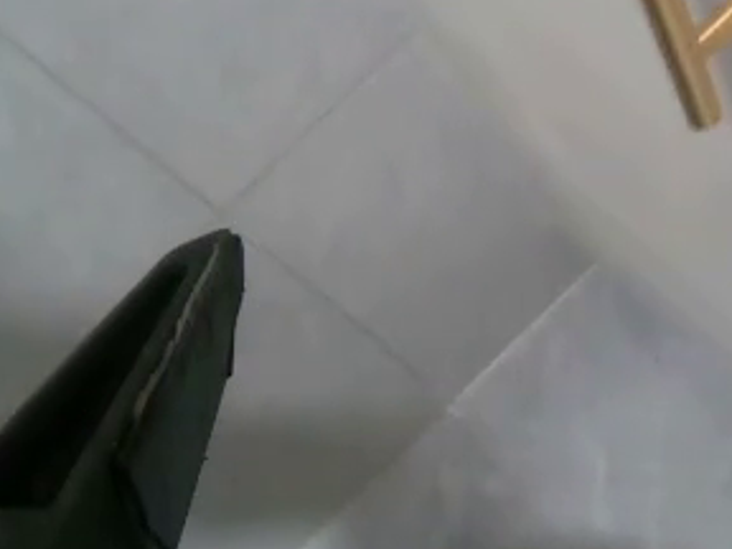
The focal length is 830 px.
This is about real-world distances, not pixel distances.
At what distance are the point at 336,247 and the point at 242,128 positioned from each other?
138mm

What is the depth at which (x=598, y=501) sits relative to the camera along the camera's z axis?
0.809 m

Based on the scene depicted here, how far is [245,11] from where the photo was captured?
56.5cm

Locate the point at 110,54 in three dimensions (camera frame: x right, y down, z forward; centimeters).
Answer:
(-15.5, -13.6, 54.8)

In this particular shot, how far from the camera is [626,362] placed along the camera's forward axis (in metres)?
0.853

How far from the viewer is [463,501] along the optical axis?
91.1 cm

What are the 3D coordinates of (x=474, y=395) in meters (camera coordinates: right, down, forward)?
(0.118, 0.131, 0.892)

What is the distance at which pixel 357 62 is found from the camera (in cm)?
61.5

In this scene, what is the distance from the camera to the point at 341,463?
866 mm

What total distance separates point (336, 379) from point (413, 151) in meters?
0.238

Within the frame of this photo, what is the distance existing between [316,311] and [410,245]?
0.099 m

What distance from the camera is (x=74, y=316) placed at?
0.648 m

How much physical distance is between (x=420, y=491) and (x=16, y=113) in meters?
0.597

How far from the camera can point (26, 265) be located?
23.94 inches

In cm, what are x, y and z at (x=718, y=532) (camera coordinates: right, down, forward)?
(32.3, 23.8, 72.2)

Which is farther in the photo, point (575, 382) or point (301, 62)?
point (575, 382)

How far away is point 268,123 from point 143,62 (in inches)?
3.74

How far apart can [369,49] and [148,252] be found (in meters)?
0.218

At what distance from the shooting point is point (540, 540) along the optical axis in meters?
0.833

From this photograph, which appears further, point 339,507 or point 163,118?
point 339,507

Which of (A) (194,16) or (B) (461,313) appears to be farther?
(B) (461,313)
